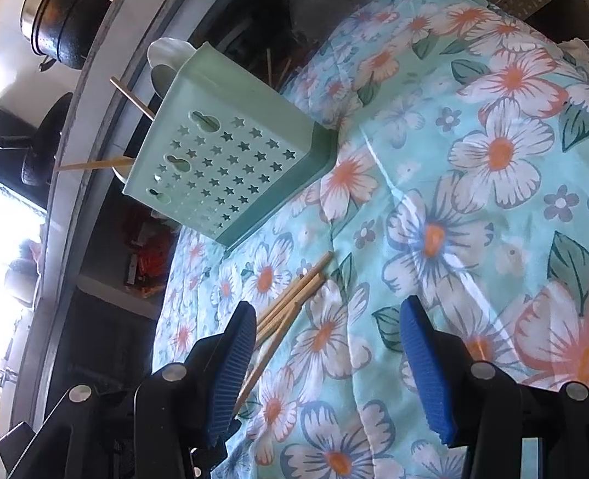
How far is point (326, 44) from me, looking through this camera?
42.4 centimeters
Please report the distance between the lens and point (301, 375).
19.8 centimeters
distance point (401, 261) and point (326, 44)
38.2 centimeters
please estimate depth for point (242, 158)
28.1 centimeters
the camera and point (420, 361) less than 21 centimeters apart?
yes
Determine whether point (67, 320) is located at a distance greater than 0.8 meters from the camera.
yes
